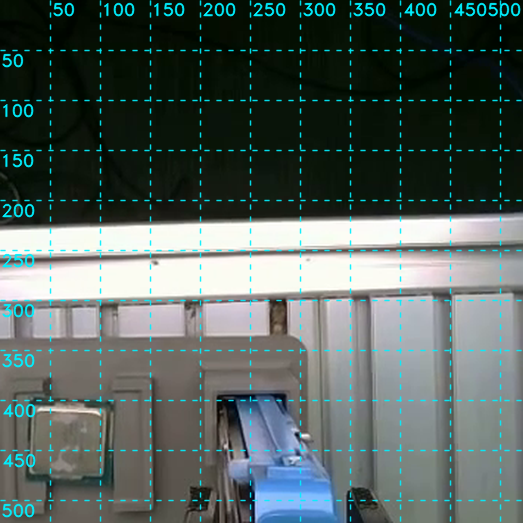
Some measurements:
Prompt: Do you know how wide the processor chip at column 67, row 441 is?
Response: 3.6 centimeters

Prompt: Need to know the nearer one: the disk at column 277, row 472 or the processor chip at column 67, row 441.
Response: the disk

